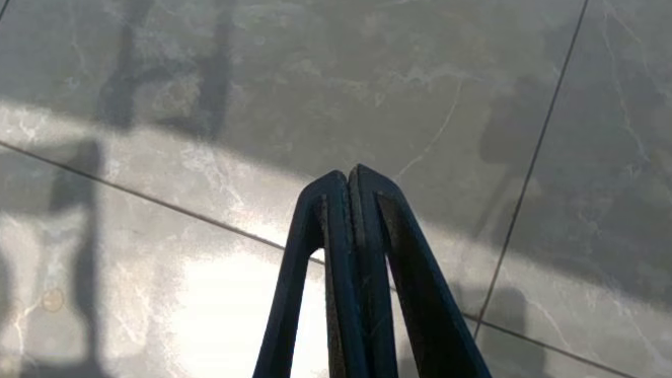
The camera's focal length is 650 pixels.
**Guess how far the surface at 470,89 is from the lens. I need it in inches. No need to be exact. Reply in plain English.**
The photo places the surface at 470,89 at a depth of 26 inches.

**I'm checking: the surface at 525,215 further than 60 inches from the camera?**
Nope.

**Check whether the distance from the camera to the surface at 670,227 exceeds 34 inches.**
Nope.

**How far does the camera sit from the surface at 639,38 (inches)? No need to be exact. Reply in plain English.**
Measured from the camera, the surface at 639,38 is 27 inches away.

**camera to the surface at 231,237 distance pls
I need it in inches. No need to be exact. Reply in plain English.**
The surface at 231,237 lies at roughly 25 inches from the camera.

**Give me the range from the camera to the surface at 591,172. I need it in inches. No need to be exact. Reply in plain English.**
The camera is separated from the surface at 591,172 by 25 inches.

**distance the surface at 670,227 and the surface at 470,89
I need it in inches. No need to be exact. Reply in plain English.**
From the surface at 670,227 to the surface at 470,89 it is 9 inches.

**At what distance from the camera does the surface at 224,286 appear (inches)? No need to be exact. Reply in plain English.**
Looking through the camera, the surface at 224,286 is about 25 inches away.

